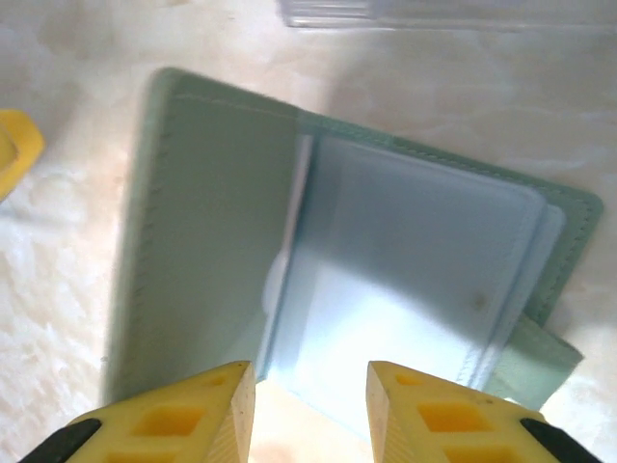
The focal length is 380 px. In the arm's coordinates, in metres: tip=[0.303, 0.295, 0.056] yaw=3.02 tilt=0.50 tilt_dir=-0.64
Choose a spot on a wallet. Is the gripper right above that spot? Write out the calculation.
Wallet: at (307, 245)
Where the gripper would land: (361, 316)
Error right in the picture ≈ -0.020 m
Error up in the picture ≈ 0.023 m
Picture right, in the arm's axes = (cos(yaw), sin(yaw)) = (cos(3.02), sin(3.02)) = (-0.993, 0.121)
Picture up, in the arm's axes = (-sin(yaw), cos(yaw)) = (-0.121, -0.993)
Move = error right · picture right + error up · picture up = -0.020 · (-0.993, 0.121) + 0.023 · (-0.121, -0.993) = (0.017, -0.025) m
New position = tip + move = (0.303, 0.295) + (0.017, -0.025) = (0.320, 0.270) m
Length of the move = √(0.017² + (-0.025)²) = 0.030 m
Lined up (within 0.02 m)? 0.030 ≥ 0.02, so no
